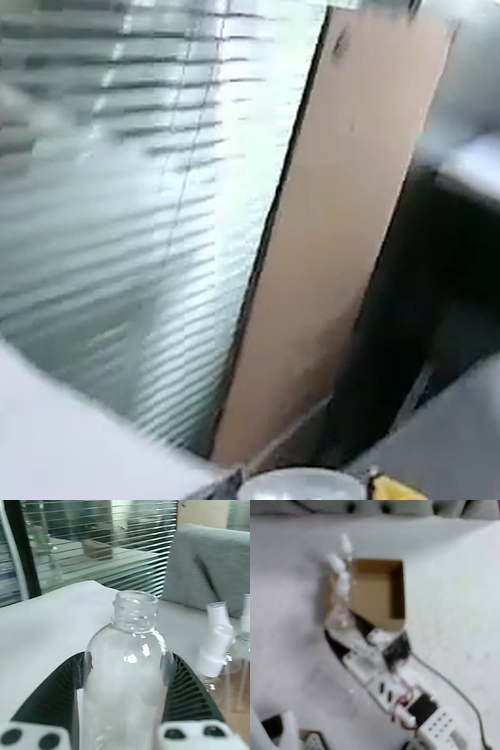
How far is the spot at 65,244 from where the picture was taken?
74.7 cm
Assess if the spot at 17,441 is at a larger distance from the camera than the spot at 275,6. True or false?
false
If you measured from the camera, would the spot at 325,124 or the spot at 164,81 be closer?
the spot at 164,81
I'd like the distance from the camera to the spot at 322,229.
118.7 cm
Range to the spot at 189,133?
83.6 cm
